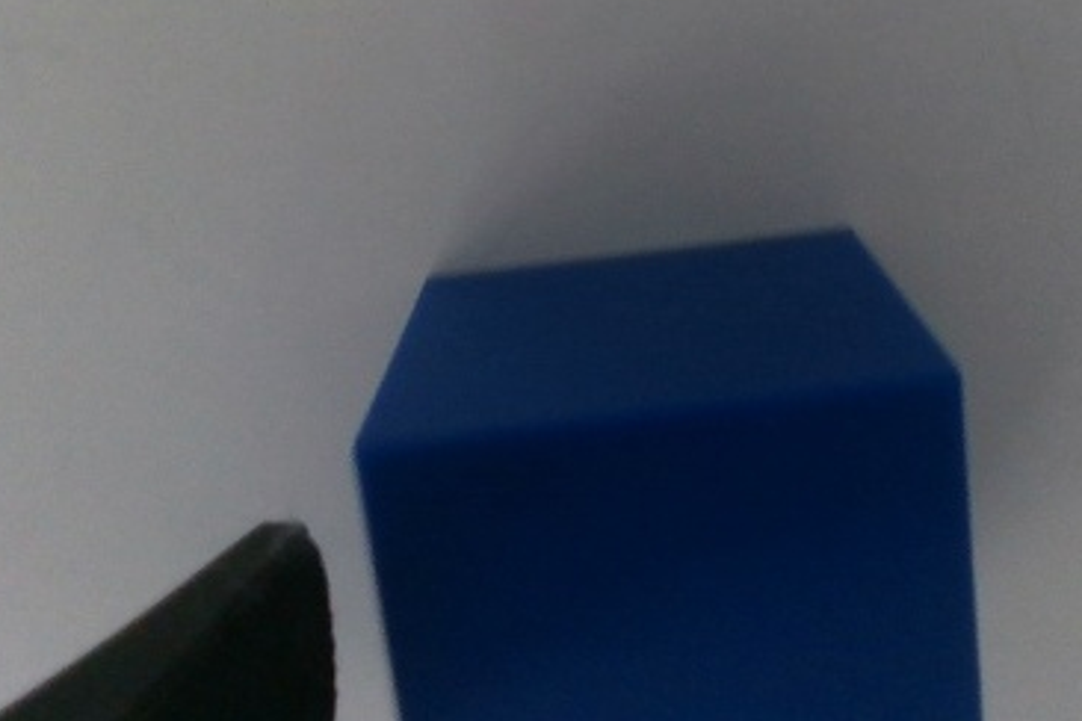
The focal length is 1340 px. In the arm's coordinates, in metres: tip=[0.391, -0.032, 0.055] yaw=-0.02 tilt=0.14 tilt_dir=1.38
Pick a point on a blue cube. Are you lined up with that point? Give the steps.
Blue cube: at (669, 518)
Spot straight below the gripper: (740, 601)
Gap right in the picture ≈ -0.006 m
Gap up in the picture ≈ 0.008 m
Picture right, in the arm's axes = (cos(yaw), sin(yaw)) = (cos(-0.02), sin(-0.02)) = (1.000, -0.020)
Picture up, in the arm's axes = (-sin(yaw), cos(yaw)) = (0.020, 1.000)
Move = gap right · picture right + gap up · picture up = -0.006 · (1.000, -0.020) + 0.008 · (0.020, 1.000) = (-0.006, 0.008) m
New position = tip + move = (0.391, -0.032) + (-0.006, 0.008) = (0.385, -0.024) m
Distance to move = √((-0.006)² + 0.008²) = 0.010 m
Lined up (within 0.02 m)? 0.010 < 0.02, so yes
